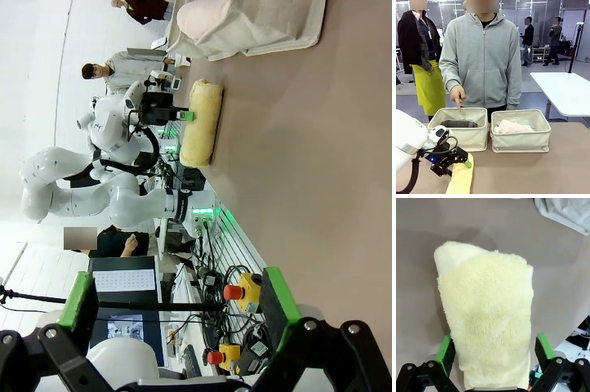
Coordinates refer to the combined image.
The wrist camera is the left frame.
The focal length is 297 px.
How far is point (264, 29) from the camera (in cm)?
32.1
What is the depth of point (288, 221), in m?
0.380
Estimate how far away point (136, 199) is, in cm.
102.8
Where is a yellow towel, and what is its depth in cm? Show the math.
Pixel: (202, 122)
Edges: (195, 167), (209, 82)
Size in pixels = sqrt((209 - 195)^2 + (167 - 82)^2) = 86 px
Physical size ≈ 21.3 cm
Depth = focal length * physical size / size in pixels = 297 * 21.3 / 86 = 73.6 cm
